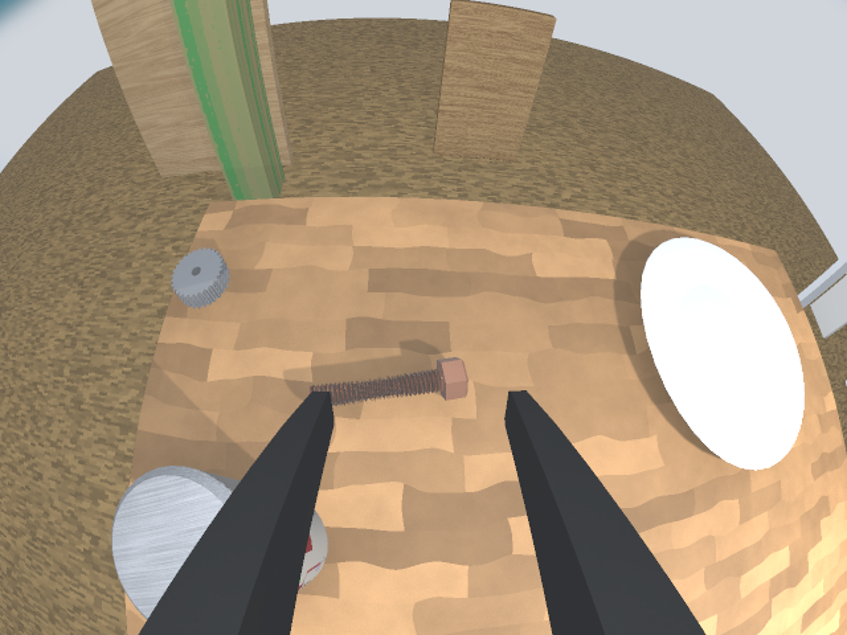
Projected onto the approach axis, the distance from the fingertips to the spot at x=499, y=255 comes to 21.7 centimeters.
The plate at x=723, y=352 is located 33.7 centimeters from the end effector's fingertips.
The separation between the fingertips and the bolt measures 12.6 centimeters.
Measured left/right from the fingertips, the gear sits 17.4 centimeters to the left.
